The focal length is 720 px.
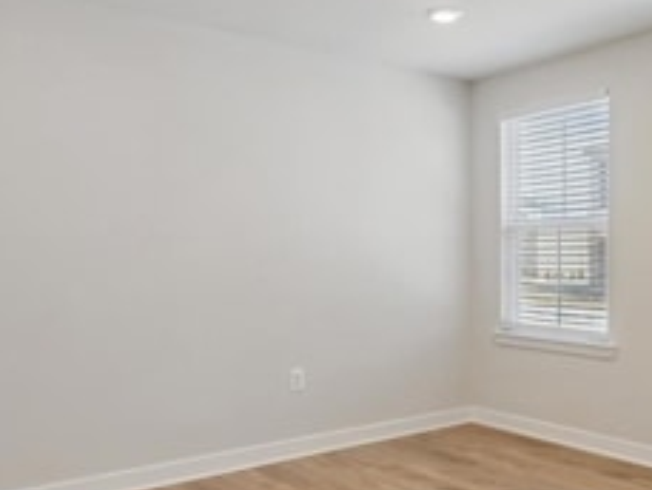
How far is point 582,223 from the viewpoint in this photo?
4.33 m

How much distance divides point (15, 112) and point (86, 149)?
0.34 metres

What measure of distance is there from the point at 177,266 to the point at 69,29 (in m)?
1.27

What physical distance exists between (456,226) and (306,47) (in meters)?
1.63

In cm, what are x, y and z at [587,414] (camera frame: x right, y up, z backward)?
(165, -105, -418)

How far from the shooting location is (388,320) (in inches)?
188

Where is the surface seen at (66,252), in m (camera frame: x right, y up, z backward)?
(-1.21, -0.05, -3.80)

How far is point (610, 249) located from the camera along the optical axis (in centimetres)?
406

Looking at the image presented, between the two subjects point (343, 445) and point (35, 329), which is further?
point (343, 445)

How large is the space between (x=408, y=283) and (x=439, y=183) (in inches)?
29.8

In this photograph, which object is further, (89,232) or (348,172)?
(348,172)

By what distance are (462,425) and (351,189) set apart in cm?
186

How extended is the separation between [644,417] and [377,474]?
5.10 ft

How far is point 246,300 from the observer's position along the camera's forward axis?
427cm

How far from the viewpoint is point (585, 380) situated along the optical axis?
421 centimetres

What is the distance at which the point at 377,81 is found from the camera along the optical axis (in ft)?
15.6

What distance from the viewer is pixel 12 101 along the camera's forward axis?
3709 millimetres

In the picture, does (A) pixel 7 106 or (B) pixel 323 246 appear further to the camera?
(B) pixel 323 246

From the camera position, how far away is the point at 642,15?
143 inches

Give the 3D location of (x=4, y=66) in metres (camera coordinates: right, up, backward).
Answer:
(-1.43, 0.82, -3.70)

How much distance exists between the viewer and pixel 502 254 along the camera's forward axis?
492 centimetres
